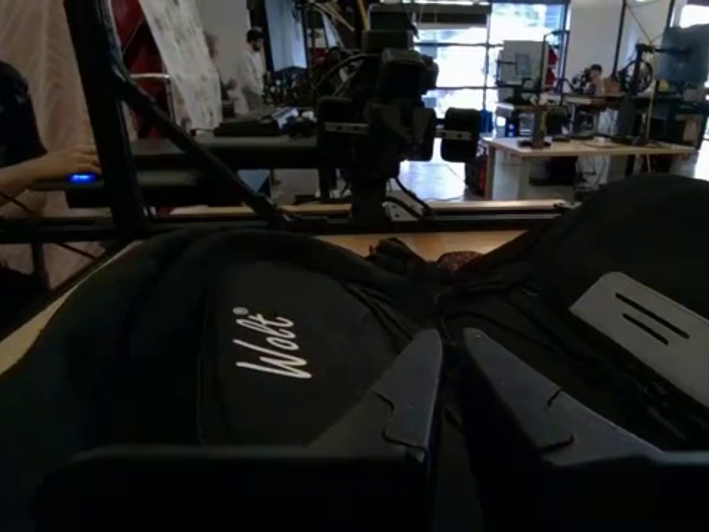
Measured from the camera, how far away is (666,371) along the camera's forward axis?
0.25 metres

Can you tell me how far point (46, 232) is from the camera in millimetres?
787

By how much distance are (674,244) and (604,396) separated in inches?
4.32

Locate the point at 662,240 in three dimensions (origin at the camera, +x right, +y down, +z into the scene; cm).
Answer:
(20.4, -1.7, 29.8)

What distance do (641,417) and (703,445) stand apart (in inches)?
1.28

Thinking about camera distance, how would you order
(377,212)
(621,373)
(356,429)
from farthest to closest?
(377,212) > (621,373) > (356,429)

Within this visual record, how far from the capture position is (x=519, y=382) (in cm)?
7.5

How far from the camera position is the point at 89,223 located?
81.6 cm

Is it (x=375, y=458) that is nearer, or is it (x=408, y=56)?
(x=375, y=458)

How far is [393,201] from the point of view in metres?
0.79

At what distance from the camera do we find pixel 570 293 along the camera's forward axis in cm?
33.1

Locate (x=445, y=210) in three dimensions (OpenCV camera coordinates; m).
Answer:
(0.159, -0.096, 0.823)

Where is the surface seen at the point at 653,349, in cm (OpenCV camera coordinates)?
(17.5, 4.9, 26.3)

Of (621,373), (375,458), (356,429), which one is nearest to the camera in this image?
(375,458)

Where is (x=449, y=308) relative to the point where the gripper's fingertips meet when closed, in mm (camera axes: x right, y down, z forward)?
(54, 14, 264)

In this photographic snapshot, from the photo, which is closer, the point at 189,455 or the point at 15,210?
the point at 189,455

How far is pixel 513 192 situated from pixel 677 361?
3307 mm

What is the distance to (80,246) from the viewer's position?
0.80 m

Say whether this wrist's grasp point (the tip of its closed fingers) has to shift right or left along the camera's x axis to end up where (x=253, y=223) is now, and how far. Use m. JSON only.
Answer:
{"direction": "left", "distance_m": 0.186}

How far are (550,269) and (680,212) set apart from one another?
9.7 cm

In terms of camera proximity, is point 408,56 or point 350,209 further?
point 350,209

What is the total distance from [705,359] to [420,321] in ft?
0.59

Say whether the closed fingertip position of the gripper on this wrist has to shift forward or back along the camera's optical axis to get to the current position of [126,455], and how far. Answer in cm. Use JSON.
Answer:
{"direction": "back", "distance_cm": 7.1}

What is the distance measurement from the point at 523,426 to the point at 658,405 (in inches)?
9.64

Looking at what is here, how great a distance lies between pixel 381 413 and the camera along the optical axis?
0.219 ft

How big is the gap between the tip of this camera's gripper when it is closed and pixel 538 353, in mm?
228

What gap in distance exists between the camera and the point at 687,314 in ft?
0.84
